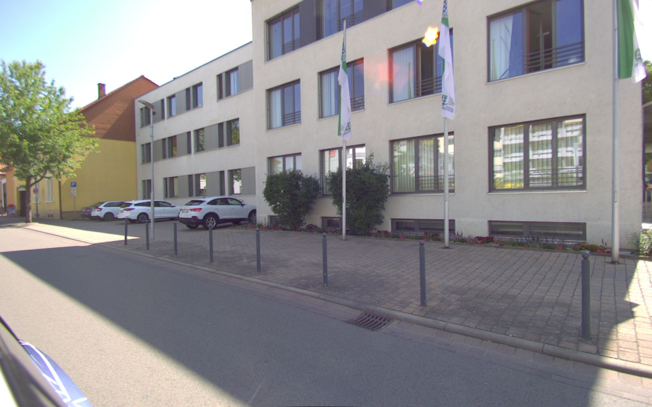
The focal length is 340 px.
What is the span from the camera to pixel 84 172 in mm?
29235

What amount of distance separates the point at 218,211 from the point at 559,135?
1380 cm

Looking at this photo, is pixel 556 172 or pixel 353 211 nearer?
pixel 556 172

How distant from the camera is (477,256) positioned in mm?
7804

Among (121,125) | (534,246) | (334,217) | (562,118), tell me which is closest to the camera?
(534,246)

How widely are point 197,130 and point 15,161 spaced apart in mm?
11789

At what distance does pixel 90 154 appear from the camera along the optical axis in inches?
1165

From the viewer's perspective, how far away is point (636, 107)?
808 cm

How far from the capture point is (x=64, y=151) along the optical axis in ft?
76.1

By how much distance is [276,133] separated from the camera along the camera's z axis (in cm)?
1611

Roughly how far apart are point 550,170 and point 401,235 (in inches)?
181

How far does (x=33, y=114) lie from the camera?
906 inches

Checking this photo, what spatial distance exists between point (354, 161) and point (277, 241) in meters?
4.47

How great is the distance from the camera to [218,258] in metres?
8.77

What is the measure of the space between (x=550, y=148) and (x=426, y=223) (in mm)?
4499

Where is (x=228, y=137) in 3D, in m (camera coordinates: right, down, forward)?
(-6.35, -4.30, 23.14)

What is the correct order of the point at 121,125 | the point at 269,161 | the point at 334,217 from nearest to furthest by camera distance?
the point at 334,217
the point at 269,161
the point at 121,125

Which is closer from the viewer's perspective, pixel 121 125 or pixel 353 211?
pixel 353 211

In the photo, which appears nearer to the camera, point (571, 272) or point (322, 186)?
point (571, 272)

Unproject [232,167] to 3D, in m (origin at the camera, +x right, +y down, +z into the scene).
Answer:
(-5.94, -2.26, 22.71)

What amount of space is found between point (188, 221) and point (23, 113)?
67.1 ft

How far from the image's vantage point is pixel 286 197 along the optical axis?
13.2 meters

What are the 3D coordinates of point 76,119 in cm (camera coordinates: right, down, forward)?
(-1730, -572, 2394)
